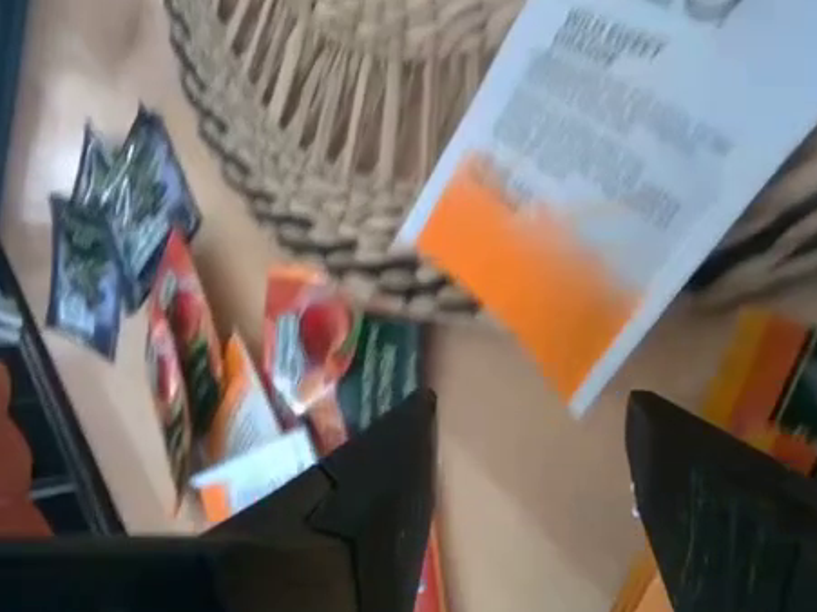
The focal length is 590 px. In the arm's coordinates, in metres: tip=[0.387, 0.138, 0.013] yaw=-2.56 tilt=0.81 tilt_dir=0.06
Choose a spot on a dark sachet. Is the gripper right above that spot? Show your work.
Dark sachet: at (84, 315)
Going straight down, the gripper lands at: (595, 416)
Error right in the image ≈ -0.295 m
Error up in the image ≈ 0.026 m
Image right, in the arm's axes = (cos(yaw), sin(yaw)) = (cos(-2.56), sin(-2.56)) = (-0.836, -0.549)
Image up, in the arm's axes = (-sin(yaw), cos(yaw)) = (0.549, -0.836)
Move = error right × image right + error up × image up = -0.295 × (-0.836, -0.549) + 0.026 × (0.549, -0.836) = (0.261, 0.140) m
Target = tip + move = (0.387, 0.138) + (0.261, 0.140) = (0.648, 0.278) m
Distance to move = √(0.261² + 0.140²) = 0.296 m
Lined up (within 0.02 m)? 0.296 ≥ 0.02, so no
